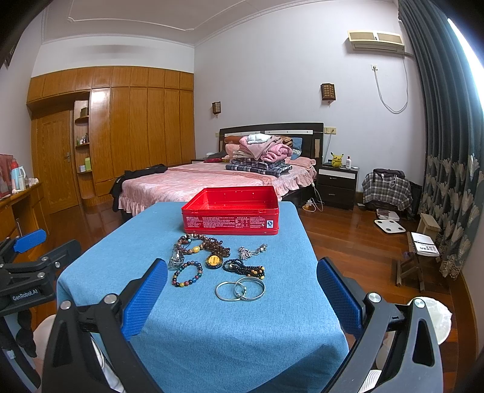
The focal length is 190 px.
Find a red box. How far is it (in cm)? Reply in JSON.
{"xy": [220, 210], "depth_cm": 43.9}
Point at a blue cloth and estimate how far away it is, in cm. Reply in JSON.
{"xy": [283, 341], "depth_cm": 18.1}
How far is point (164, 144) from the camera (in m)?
3.365
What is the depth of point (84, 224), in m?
1.806
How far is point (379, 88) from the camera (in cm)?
150.9
